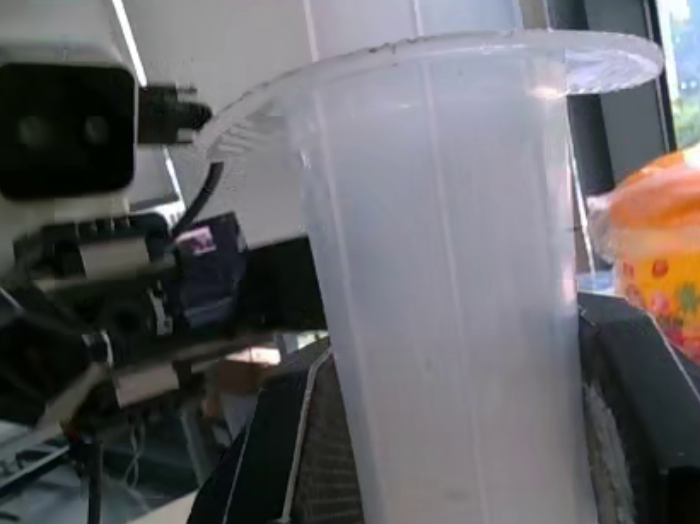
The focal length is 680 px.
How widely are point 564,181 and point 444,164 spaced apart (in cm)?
1.6

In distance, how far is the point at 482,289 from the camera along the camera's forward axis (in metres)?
0.077

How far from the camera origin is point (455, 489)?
8.2 cm

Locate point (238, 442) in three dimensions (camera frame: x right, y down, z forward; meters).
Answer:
(-0.012, 0.020, 0.074)

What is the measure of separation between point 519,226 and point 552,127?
0.040ft

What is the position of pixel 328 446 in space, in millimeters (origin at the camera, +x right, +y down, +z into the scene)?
(-3, 22, 81)

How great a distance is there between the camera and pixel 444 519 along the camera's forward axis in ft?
0.271

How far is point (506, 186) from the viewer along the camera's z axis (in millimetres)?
77

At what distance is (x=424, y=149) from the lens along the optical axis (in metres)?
0.076

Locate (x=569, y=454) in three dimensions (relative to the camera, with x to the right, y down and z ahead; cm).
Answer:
(2.7, 2.4, 8.2)

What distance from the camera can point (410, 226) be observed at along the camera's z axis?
77 millimetres

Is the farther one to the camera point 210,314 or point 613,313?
point 210,314

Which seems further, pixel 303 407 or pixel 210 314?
pixel 210 314

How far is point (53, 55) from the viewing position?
0.634ft

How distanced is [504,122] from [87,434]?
15.1cm

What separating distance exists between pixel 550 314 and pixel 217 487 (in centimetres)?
4.2

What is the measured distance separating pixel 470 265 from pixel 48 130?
15.8 centimetres

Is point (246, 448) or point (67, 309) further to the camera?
point (67, 309)

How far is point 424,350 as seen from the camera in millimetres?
78

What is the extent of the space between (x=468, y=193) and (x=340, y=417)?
0.034 meters

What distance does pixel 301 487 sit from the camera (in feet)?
0.219
